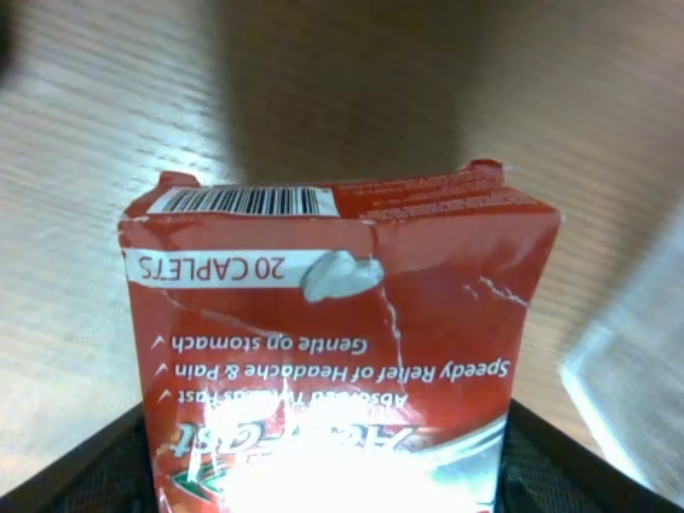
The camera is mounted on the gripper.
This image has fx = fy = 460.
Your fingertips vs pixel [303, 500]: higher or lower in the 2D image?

higher

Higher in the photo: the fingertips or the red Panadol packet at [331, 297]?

the red Panadol packet at [331, 297]

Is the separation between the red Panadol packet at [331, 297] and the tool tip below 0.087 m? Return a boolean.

true

